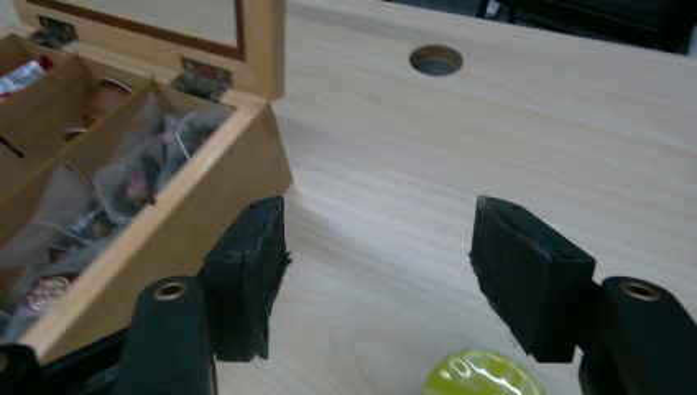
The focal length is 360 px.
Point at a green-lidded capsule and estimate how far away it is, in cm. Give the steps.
Location: (480, 372)
Endpoints: (431, 371), (530, 371)
Apparent size = 530 - 431 = 99 px
Physical size ~ 4.1 cm
Distance from the camera = focal length * physical size / apparent size = 360 * 4.1 / 99 = 14.9 cm
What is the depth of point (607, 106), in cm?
28.7
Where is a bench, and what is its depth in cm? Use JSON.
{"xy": [495, 165], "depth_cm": 25.8}
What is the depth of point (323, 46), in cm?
35.6
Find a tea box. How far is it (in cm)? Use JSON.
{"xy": [166, 239], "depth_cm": 16.3}
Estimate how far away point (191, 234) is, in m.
0.178
